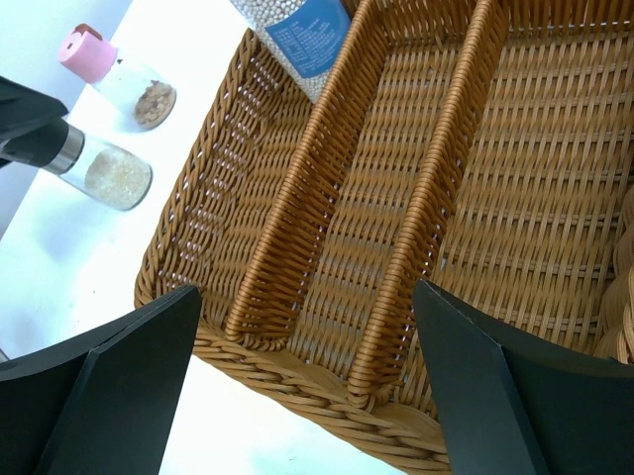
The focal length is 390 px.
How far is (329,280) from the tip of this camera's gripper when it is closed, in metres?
0.121

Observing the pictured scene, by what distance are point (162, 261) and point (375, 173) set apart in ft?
0.558

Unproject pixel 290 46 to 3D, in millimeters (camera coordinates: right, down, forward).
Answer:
(-19, -129, 257)

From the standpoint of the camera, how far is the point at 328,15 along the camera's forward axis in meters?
0.253

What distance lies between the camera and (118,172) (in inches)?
15.55

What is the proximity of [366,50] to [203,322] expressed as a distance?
23.4 centimetres

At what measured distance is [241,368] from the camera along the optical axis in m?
0.216

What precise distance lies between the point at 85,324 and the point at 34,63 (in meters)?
0.457

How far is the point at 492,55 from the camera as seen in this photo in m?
0.243

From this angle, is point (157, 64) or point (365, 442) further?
point (157, 64)

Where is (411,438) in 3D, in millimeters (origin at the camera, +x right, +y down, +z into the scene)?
(39, 84, 164)

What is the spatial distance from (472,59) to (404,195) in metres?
0.090

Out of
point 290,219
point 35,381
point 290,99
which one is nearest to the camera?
point 35,381

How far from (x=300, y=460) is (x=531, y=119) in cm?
25.8

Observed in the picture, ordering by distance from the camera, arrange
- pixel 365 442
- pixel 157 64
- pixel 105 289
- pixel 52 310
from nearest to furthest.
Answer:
pixel 365 442, pixel 105 289, pixel 52 310, pixel 157 64

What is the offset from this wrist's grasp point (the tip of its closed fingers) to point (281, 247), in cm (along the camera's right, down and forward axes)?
(-1.9, -1.5, 10.0)

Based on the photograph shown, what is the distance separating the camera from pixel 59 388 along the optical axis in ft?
0.227

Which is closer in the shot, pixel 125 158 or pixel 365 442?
pixel 365 442

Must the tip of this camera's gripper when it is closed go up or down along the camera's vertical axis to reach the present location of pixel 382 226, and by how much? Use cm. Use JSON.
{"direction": "up", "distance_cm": 2.9}

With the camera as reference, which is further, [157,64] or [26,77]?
[26,77]

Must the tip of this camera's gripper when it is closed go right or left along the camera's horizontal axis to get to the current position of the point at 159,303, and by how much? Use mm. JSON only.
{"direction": "left", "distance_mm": 44}

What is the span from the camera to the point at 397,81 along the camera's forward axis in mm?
299

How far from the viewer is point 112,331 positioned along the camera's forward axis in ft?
0.314

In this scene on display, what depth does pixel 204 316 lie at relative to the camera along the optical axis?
12.20 inches

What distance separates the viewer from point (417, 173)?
0.868 feet

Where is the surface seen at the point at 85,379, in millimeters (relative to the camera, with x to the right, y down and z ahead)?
(-46, 28, 77)

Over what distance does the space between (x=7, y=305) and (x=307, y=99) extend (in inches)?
18.09
